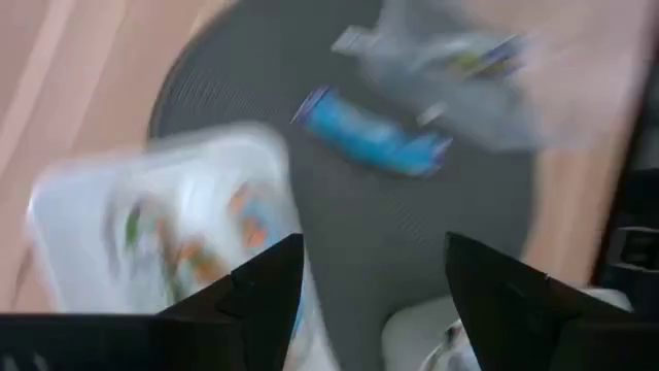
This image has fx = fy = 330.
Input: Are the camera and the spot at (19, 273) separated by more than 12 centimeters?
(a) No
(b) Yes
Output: b
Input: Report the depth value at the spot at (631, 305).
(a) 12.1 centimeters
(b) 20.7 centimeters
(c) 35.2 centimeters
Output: c
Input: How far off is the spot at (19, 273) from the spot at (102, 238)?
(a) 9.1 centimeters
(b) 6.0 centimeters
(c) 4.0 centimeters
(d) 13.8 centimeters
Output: b
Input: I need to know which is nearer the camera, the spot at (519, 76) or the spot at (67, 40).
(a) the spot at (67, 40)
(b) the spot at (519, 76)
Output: a
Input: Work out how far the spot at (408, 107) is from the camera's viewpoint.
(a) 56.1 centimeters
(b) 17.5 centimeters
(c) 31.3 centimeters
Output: c
